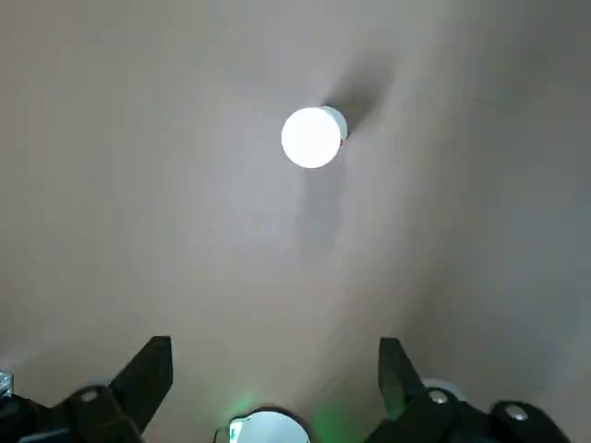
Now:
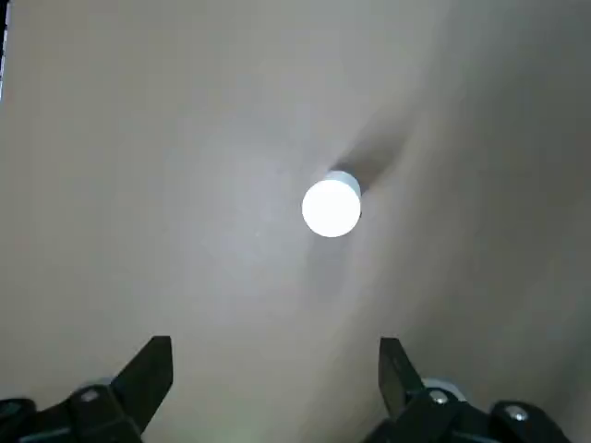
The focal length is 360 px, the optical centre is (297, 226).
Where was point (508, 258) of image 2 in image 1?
[502, 191]
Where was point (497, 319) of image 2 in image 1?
[493, 254]
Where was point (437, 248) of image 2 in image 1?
[429, 185]
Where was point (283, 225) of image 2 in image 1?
[273, 172]
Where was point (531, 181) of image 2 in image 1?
[525, 107]
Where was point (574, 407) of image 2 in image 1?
[571, 336]
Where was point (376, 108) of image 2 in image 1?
[359, 41]
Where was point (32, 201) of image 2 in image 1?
[27, 166]
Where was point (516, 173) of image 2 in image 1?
[509, 100]
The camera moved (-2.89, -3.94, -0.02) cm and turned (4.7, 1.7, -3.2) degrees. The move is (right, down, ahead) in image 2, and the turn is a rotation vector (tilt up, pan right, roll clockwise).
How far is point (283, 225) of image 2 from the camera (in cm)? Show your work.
In image 1: (273, 172)
Lens distortion: small
With the camera's turn undone = (273, 172) rotated by (-4.7, -1.7, 3.2) degrees = (265, 200)
Parallax in y = 200 - 225 = -25 px
Pixels from centre = 200 - 226 = -26 px
Depth = (focal length × move down - pixels from centre × move ahead) / parallax = (360 × (-3.94) - (-26) × (-0.02)) / (-25) = (-1418.4 - 0.52) / (-25) = -1418.92 / (-25) = 56.8 cm
